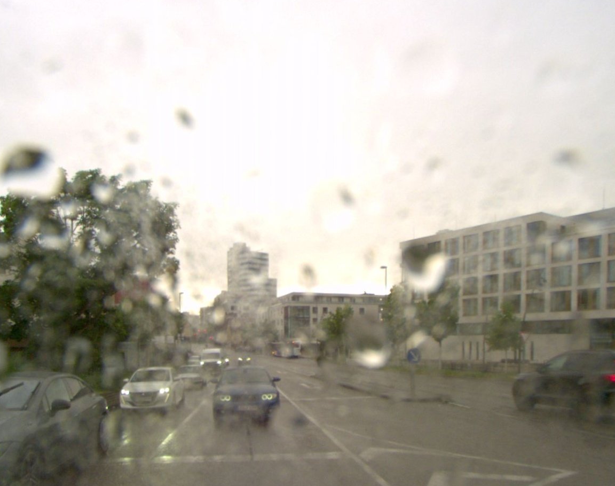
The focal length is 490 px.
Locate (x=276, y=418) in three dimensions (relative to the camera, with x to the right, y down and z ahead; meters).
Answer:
(-0.84, 4.65, 12.41)

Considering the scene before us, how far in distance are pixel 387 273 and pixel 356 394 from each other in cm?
3020

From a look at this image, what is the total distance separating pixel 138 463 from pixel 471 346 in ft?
254

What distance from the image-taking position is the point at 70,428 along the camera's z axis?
19.4 ft

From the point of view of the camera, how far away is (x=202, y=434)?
33.4 ft

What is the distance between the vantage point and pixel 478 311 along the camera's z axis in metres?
78.3

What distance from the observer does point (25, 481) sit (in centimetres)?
451

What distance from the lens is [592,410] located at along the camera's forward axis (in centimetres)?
1093

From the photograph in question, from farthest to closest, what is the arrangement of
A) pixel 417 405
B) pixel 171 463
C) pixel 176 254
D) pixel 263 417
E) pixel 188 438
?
pixel 176 254, pixel 417 405, pixel 263 417, pixel 188 438, pixel 171 463

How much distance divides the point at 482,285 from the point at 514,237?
7.82 meters

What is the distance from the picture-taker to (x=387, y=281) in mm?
49530

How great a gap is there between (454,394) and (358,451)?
12864mm

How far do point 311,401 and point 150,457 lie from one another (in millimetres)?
10419

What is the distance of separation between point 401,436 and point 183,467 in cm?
480

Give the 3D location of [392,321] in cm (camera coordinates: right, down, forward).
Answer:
(776, 748, 4682)

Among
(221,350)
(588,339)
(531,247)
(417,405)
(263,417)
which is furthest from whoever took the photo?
(531,247)

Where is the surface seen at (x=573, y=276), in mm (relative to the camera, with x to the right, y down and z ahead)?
(34125, 5082, 69243)

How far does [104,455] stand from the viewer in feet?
24.1

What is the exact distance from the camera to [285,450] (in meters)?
8.31

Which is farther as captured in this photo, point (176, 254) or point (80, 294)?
point (176, 254)

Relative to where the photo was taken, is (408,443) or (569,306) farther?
(569,306)

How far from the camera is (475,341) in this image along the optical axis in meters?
77.9

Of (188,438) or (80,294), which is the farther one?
(80,294)
